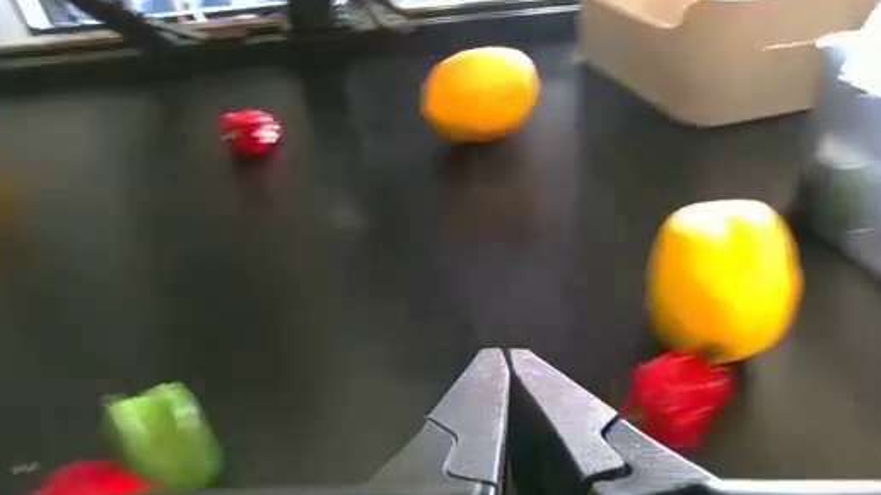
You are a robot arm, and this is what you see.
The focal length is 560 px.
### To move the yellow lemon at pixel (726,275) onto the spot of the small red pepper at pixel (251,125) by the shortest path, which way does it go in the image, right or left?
left

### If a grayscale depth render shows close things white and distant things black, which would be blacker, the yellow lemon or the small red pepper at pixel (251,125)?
the small red pepper

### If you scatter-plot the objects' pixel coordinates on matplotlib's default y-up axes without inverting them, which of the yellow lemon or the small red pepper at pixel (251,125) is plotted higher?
the yellow lemon

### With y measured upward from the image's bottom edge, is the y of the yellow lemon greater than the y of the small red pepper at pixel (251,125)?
no

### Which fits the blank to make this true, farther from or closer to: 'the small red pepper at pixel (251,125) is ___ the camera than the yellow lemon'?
farther from

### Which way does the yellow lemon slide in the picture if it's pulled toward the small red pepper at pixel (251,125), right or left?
left

